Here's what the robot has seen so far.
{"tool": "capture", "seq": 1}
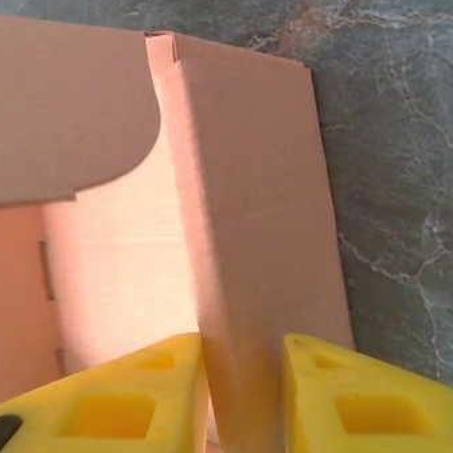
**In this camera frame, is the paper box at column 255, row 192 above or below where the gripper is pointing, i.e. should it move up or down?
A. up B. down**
A

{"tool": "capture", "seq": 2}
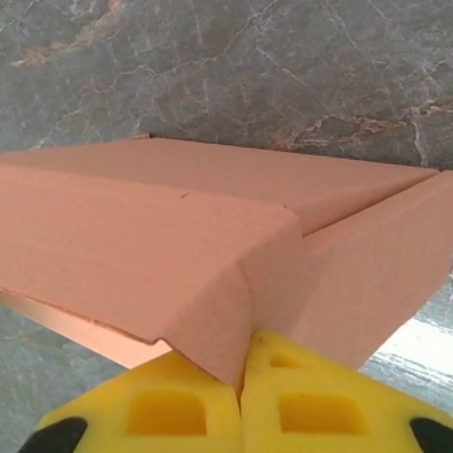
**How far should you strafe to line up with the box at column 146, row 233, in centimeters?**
Left: 1.8 cm.

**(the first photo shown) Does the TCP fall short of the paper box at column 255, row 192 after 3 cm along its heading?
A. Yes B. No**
B

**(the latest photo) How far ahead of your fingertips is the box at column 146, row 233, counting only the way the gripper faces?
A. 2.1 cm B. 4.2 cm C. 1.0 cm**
C

